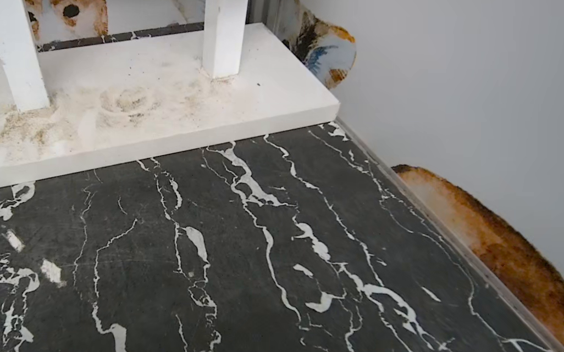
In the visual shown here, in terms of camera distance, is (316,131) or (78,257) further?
(316,131)

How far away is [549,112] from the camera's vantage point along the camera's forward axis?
27.3cm

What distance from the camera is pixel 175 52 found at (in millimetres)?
338

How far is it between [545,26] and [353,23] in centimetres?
15.2

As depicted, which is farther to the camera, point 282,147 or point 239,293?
point 282,147

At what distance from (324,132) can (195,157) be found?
10.8cm

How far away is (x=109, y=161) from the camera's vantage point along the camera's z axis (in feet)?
0.797

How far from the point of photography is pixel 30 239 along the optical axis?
0.626ft

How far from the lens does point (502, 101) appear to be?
0.960 feet

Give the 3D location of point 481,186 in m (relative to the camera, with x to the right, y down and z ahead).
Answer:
(0.134, 0.010, 0.310)

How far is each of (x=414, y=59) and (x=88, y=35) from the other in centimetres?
33.2

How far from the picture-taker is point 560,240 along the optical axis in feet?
0.902

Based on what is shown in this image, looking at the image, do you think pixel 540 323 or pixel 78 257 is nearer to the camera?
pixel 78 257

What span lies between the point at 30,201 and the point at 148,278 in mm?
99

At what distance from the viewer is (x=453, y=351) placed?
207mm

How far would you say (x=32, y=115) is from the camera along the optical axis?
0.804 feet

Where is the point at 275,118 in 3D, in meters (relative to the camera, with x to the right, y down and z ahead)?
(-0.009, -0.040, 0.297)

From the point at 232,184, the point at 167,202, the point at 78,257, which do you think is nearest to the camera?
the point at 78,257

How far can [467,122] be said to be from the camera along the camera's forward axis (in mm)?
312

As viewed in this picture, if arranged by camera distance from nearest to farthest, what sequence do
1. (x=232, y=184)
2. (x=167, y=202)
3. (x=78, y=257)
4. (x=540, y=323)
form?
(x=78, y=257) < (x=167, y=202) < (x=232, y=184) < (x=540, y=323)

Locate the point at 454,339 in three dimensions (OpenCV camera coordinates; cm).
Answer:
(8.4, 7.9, 21.2)

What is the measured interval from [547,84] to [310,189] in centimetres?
14.4

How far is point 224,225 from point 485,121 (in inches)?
7.66
